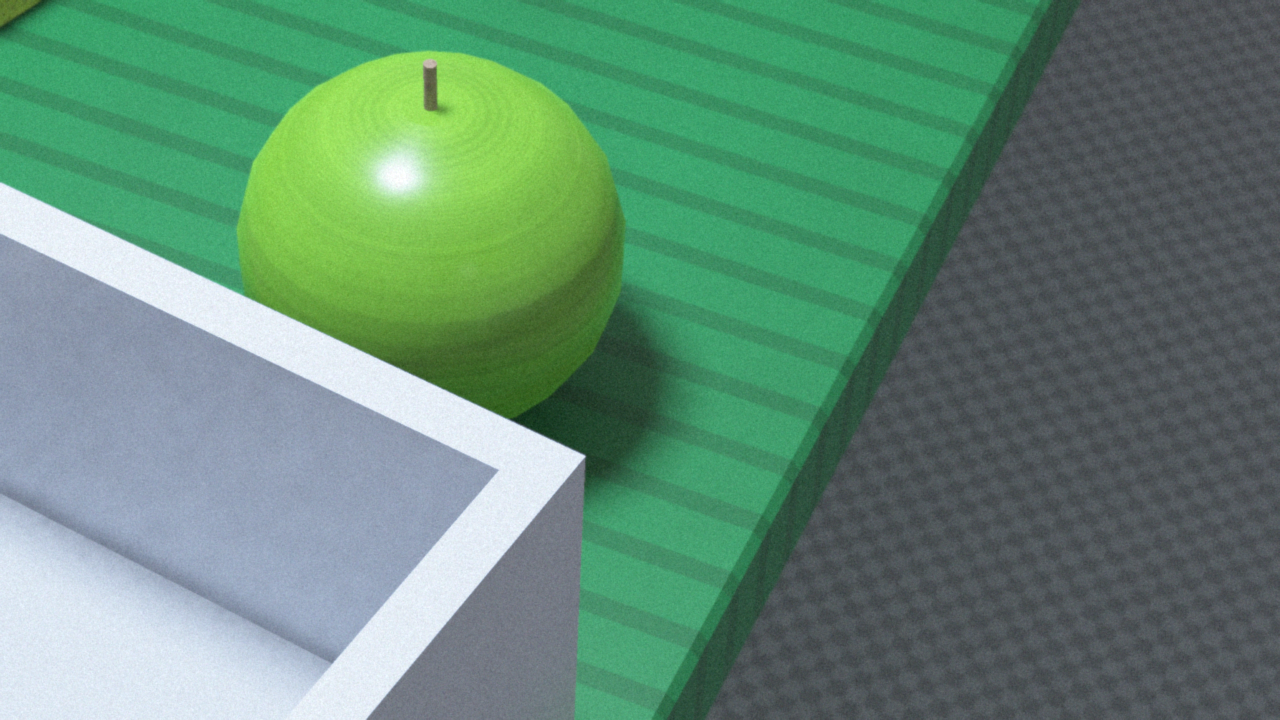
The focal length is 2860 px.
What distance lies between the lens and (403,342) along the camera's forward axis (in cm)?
51.0

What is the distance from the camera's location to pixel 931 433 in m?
1.610

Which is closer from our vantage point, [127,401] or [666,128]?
[127,401]

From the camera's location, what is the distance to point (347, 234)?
507mm

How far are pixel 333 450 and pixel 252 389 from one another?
0.017 meters

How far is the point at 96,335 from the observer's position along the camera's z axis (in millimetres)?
482

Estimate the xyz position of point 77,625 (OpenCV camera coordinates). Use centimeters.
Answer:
(-10.1, 4.8, 51.1)

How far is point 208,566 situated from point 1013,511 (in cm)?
110.0

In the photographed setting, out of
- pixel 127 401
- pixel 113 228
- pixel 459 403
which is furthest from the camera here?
pixel 113 228

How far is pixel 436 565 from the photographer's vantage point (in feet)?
1.414

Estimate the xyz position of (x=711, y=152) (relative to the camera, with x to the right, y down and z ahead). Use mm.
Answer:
(15, -44, 612)

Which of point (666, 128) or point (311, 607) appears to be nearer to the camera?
point (311, 607)

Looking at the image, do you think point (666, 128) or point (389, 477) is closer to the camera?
point (389, 477)

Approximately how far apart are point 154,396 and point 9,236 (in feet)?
0.118

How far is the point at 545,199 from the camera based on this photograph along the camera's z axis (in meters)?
0.513

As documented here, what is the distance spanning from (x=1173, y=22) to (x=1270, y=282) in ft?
0.807

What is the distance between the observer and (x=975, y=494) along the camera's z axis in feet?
5.180

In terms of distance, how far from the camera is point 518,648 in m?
0.456

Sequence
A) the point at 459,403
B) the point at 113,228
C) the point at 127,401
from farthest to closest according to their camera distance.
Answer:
1. the point at 113,228
2. the point at 127,401
3. the point at 459,403

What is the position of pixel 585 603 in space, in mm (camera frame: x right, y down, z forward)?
(-10, 45, 524)

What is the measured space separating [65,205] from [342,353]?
0.152 meters

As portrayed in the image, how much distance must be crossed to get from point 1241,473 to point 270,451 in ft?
3.910

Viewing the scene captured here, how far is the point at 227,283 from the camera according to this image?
22.76 inches
